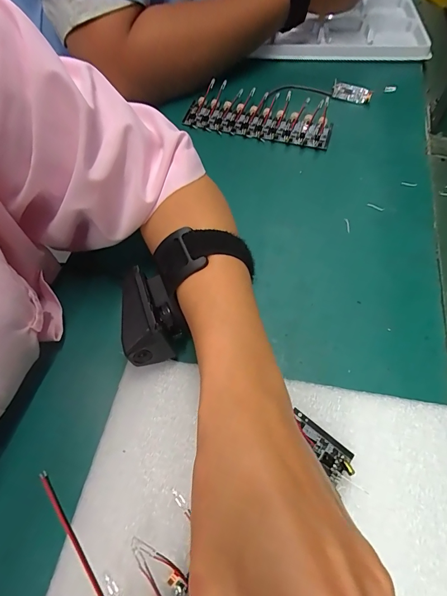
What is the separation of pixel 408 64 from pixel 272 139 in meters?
0.252

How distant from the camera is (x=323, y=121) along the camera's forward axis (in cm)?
37.7

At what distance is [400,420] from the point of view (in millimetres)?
213

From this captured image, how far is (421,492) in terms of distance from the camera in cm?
19.2

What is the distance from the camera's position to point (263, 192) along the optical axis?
1.273ft

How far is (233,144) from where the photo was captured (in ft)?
1.269

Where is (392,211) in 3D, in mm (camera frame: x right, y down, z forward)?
(158, -81, 323)

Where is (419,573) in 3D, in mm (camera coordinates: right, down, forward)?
(99, 139, 174)

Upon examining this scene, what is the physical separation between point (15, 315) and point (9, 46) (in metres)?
0.138

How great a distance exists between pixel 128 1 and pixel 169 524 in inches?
18.21

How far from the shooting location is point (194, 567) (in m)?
0.114

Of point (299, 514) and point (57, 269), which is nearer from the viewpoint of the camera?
point (299, 514)

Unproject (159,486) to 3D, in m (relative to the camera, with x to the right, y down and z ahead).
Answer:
(-0.036, 0.106, 0.196)

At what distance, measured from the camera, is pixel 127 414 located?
21.8cm

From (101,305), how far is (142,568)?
0.539ft

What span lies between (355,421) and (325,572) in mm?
129

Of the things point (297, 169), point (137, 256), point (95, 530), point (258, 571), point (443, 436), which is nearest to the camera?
point (258, 571)

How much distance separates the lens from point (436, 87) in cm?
42.5

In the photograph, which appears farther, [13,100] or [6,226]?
[6,226]

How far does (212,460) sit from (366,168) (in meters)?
0.321

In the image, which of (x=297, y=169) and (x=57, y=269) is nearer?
(x=57, y=269)

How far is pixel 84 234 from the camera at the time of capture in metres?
0.271

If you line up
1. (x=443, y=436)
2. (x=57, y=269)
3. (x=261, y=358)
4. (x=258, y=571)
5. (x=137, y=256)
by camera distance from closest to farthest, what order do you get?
(x=258, y=571) → (x=261, y=358) → (x=443, y=436) → (x=137, y=256) → (x=57, y=269)
